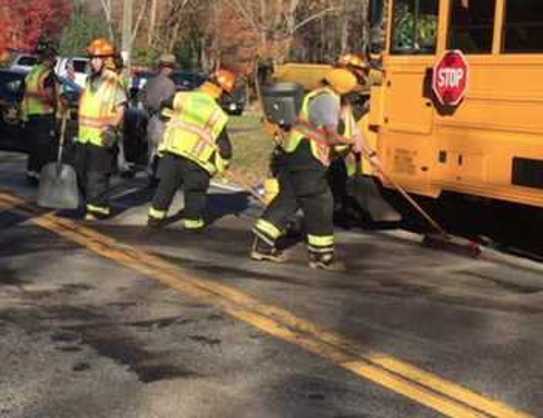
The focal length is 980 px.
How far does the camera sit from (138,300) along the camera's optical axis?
655 cm

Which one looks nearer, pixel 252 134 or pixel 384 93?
pixel 384 93

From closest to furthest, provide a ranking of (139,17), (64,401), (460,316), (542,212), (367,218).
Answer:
(64,401)
(460,316)
(542,212)
(367,218)
(139,17)

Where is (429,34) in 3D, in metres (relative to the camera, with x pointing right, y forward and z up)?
(1.48, 9.12, 1.63)

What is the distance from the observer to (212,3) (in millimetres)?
55156

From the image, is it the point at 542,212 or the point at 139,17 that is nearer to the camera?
the point at 542,212

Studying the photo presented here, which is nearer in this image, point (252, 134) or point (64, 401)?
point (64, 401)

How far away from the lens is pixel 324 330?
5916 mm

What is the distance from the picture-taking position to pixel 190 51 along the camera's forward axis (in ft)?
189

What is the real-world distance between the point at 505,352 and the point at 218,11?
163ft

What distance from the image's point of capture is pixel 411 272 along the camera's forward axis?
7959 mm

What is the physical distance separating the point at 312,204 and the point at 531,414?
3590mm

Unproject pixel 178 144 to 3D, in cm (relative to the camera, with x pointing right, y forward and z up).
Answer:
(-88, 926, 61)

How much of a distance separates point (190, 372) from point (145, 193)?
24.2 feet

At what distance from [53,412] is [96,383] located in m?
0.43

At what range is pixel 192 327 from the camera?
5.91 meters

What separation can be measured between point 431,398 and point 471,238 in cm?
535

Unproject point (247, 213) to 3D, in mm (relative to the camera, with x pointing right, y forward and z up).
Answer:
(-269, 11113, -51)

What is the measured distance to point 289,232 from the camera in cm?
979

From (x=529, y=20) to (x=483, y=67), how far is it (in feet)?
2.11

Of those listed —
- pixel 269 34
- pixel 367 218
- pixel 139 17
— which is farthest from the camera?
pixel 139 17

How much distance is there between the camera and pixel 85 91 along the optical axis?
9.90m

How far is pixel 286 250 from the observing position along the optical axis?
8741 millimetres
